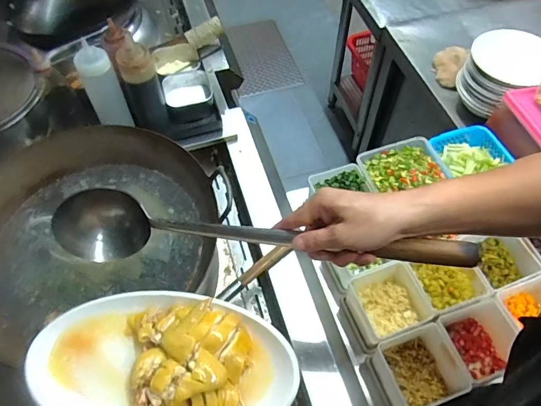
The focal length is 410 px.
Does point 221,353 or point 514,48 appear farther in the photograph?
point 514,48

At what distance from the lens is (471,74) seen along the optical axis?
3.334 ft

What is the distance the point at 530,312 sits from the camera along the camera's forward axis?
2.494 ft

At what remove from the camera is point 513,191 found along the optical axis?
17.21 inches

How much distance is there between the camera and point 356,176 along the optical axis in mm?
866

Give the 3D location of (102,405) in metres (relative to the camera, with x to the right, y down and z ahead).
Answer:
(-0.205, 0.247, 0.502)

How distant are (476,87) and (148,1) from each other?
975mm

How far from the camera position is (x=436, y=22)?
127.4cm

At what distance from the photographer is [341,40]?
5.900ft

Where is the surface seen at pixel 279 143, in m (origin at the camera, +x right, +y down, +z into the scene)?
(0.045, -0.307, 2.132)

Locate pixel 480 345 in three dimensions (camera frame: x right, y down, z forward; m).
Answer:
(0.373, 0.254, 0.733)

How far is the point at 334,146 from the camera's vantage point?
7.148 feet

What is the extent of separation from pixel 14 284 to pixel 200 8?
91.9cm

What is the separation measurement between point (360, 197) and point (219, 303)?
0.803ft

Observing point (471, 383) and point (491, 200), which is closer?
point (491, 200)

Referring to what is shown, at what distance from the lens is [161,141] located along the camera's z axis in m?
0.774

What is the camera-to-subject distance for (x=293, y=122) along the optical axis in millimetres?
2195

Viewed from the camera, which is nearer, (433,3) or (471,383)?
(471,383)

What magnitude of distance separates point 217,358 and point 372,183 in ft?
1.621

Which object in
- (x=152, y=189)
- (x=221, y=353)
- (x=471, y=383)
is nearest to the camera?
(x=221, y=353)

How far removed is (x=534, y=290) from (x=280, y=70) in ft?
6.022

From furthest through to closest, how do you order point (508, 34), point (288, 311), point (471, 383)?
1. point (288, 311)
2. point (508, 34)
3. point (471, 383)

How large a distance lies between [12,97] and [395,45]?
1027 mm
